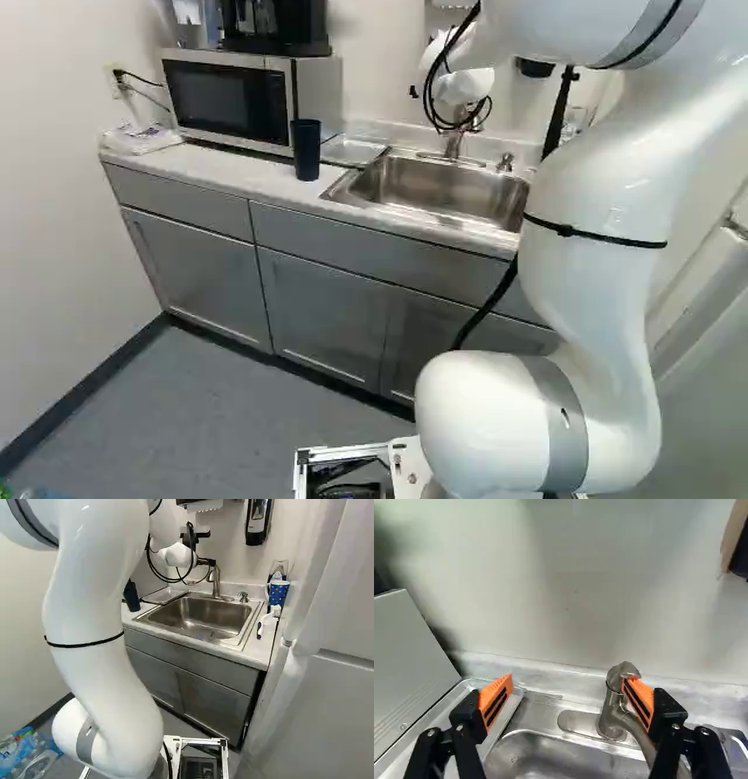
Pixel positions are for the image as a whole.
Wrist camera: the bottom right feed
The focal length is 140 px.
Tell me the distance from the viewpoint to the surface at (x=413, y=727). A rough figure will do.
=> 34 centimeters
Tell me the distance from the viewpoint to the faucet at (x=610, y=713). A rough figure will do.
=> 27 centimeters
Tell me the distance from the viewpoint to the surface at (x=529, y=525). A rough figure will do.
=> 25 centimeters
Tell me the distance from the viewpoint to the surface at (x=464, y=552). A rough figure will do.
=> 30 centimeters
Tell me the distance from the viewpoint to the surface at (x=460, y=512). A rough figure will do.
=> 26 centimeters
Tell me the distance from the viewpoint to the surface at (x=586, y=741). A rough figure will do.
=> 33 centimeters
